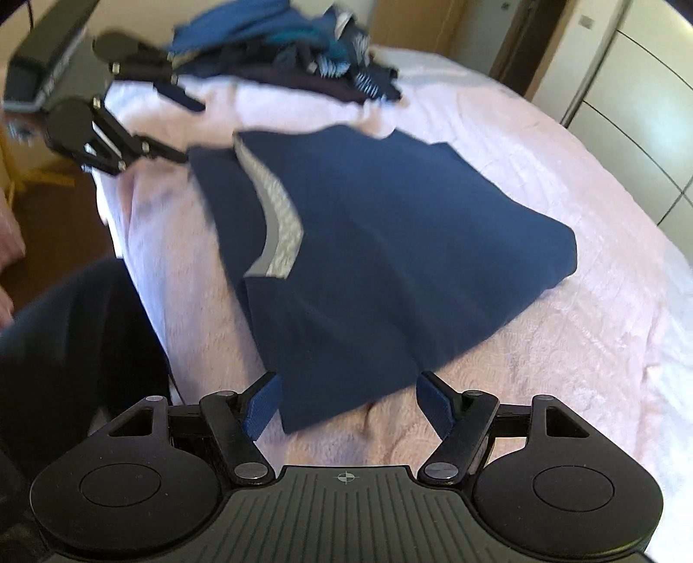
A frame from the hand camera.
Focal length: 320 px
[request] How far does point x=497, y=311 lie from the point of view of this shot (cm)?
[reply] Approximately 24.8 centimeters.
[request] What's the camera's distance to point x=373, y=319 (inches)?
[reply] Approximately 8.3 inches.
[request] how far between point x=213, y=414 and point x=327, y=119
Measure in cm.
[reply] Approximately 42.9 centimeters.
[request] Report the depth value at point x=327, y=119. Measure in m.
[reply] Approximately 0.400 meters.
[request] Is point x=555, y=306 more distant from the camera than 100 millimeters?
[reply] Yes.
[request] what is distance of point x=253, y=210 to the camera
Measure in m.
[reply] Approximately 0.237 meters.
